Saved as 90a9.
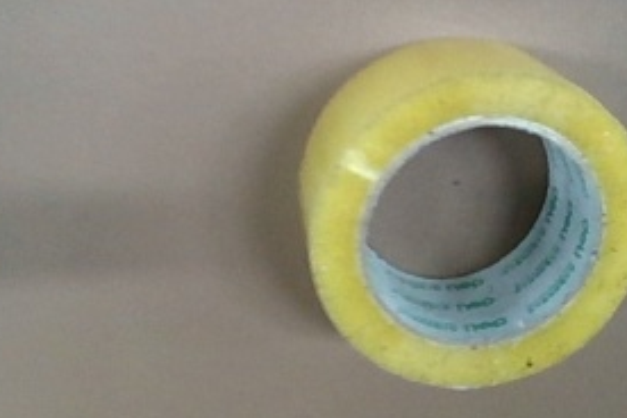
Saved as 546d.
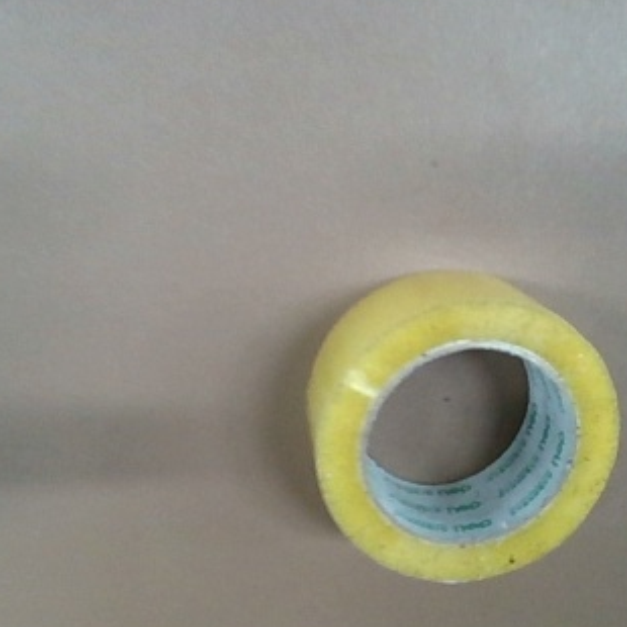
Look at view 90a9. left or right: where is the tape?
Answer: Right.
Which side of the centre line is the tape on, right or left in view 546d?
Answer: Right.
